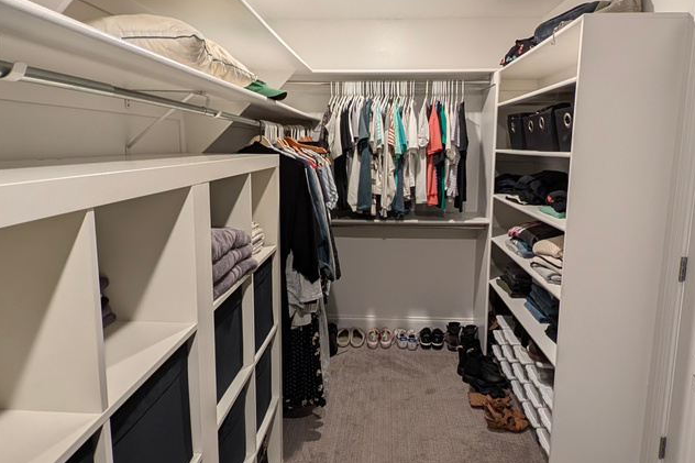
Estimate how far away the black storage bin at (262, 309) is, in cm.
171.6
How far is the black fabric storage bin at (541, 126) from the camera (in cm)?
215.0
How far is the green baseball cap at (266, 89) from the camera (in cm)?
175.4
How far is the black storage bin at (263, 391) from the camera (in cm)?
177.9
